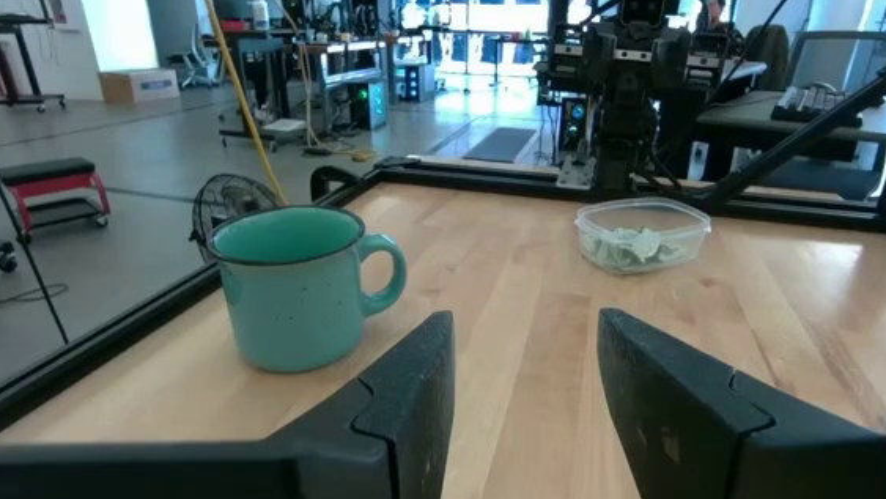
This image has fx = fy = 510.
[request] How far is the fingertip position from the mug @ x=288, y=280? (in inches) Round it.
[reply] 11 in
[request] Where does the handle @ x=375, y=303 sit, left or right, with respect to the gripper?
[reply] Left
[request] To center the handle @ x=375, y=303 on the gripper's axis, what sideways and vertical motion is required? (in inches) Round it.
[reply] 4 in left; 6 in down
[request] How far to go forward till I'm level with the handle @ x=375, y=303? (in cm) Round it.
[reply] 28 cm
